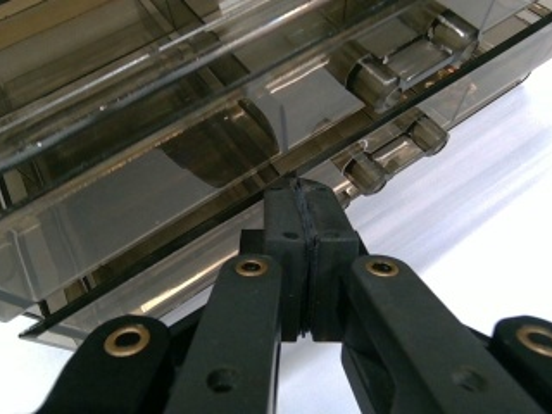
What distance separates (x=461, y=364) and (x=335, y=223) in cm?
4.1

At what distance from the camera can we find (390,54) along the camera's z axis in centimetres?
9.4

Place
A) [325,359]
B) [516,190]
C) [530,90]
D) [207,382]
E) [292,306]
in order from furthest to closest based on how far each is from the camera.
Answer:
[530,90], [516,190], [325,359], [292,306], [207,382]

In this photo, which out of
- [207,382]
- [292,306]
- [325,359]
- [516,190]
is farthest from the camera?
[516,190]

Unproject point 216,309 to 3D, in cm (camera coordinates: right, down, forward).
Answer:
(-1.0, 1.7, 6.2)

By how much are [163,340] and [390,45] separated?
0.085m

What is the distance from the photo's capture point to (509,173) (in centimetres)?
17.8

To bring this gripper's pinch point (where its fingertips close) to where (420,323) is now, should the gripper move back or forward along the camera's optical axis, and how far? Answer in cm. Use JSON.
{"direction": "back", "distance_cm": 5.2}

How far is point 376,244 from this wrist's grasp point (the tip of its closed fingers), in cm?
6.8

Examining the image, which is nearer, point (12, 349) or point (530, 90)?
point (12, 349)

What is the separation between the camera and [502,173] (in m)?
0.178

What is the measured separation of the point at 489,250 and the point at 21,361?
0.670 ft

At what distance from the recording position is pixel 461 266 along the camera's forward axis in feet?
0.525

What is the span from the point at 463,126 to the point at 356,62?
0.407ft

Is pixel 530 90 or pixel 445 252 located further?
pixel 530 90

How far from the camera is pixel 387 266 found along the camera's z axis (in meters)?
0.076

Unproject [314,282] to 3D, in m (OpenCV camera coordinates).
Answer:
(0.008, 0.016, 0.082)

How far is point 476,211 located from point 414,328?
13.3 cm

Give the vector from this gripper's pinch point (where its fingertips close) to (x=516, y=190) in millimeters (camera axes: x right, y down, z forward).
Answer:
(103, -10, 62)

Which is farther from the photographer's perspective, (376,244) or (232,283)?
(376,244)

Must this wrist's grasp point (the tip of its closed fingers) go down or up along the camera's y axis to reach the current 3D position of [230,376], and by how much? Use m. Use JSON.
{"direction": "down", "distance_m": 0.021}

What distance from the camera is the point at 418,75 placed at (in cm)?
9.0

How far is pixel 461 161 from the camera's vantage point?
7.19 inches

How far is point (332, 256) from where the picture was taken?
0.081m

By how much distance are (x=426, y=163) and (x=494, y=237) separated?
4.5 centimetres

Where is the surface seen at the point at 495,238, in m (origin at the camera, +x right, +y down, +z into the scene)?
(0.096, 0.014, 0.164)

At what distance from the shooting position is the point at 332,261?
0.081 m
